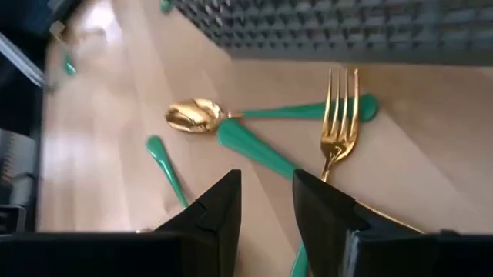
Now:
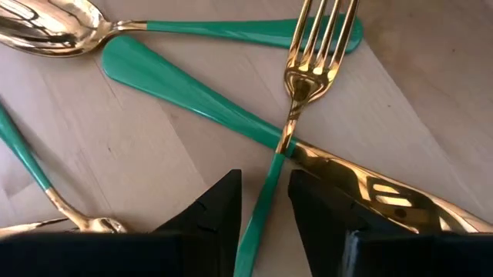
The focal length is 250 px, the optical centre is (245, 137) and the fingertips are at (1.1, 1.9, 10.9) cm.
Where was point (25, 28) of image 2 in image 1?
[186, 121]
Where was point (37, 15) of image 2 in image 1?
[192, 114]
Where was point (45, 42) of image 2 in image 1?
[193, 127]
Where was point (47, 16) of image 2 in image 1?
[196, 113]
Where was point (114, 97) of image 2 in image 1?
[225, 154]
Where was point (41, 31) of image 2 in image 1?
[192, 122]
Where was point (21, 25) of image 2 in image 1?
[185, 119]
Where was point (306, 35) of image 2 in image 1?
[332, 113]
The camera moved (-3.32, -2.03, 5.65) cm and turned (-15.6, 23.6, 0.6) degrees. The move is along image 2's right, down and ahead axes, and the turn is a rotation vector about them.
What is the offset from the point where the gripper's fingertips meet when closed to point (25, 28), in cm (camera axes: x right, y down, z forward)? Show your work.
Same point in image 1: (186, 121)
Lens distortion: small, but the parallax is too slight for a reliable depth
Depth ~ 11.2 cm
Right of the camera ~ -10.1 cm
Down from the camera ~ -4.9 cm
From the fingertips = (right, down, depth) - fingertips = (-10.1, -4.9, 11.2) - (1.1, 1.9, 10.9) = (-11.2, -6.8, 0.3) cm
Is that point where the fingertips would close? no
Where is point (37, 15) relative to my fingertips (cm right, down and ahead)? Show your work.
Same point in image 1: (192, 114)
Lens distortion: small, but the parallax is too slight for a reliable depth
Depth ~ 11.2 cm
Right of the camera ~ -9.5 cm
Down from the camera ~ -5.5 cm
From the fingertips = (right, down, depth) - fingertips = (-9.5, -5.5, 11.2) - (1.1, 1.9, 10.9) = (-10.6, -7.4, 0.3) cm
Is that point where the fingertips would close? no
